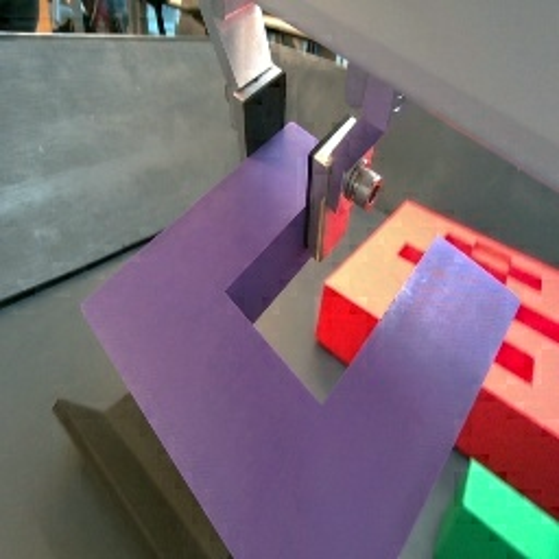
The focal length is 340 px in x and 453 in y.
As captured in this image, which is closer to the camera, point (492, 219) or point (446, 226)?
point (446, 226)

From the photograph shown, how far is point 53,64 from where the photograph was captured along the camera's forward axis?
386 millimetres

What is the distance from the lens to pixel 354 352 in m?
0.311

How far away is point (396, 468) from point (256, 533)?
0.035 m

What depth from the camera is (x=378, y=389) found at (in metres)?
0.090

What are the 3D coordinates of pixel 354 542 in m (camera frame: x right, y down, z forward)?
(0.018, 0.045, 0.076)

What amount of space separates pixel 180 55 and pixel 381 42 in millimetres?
529

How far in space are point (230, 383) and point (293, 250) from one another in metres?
0.049

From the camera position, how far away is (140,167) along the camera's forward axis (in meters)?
0.427

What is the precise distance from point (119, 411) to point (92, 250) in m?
0.172

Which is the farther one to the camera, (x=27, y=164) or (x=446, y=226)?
(x=446, y=226)

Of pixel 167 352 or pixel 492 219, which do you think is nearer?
pixel 167 352

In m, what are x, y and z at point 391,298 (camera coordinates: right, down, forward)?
(0.108, 0.013, 0.310)

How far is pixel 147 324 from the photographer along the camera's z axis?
0.100 m

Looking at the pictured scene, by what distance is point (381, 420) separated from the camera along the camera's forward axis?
0.285 ft

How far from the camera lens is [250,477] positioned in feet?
0.268

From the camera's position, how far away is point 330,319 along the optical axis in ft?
1.042

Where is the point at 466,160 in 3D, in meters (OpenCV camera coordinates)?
(0.282, -0.130, 0.493)

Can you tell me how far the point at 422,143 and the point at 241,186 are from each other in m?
0.484

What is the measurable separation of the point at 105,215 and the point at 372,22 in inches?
15.12

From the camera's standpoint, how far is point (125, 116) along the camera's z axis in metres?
0.430

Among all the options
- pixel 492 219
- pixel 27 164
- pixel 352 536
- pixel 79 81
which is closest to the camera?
pixel 352 536

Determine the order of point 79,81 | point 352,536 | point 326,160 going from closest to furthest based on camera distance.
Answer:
point 352,536 < point 326,160 < point 79,81
